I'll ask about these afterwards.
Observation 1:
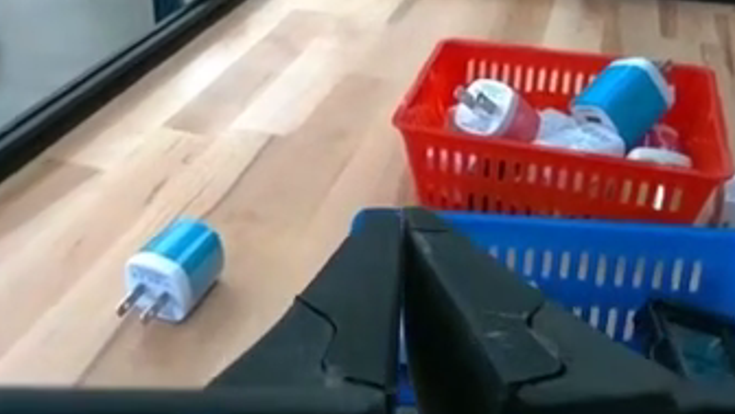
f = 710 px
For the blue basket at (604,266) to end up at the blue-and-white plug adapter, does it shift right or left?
left
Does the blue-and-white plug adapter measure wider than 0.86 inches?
yep
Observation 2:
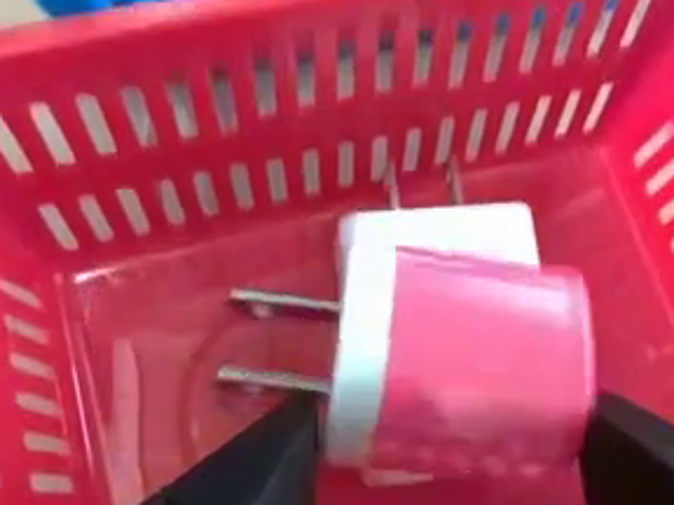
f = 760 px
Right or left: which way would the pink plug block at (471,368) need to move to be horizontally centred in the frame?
left
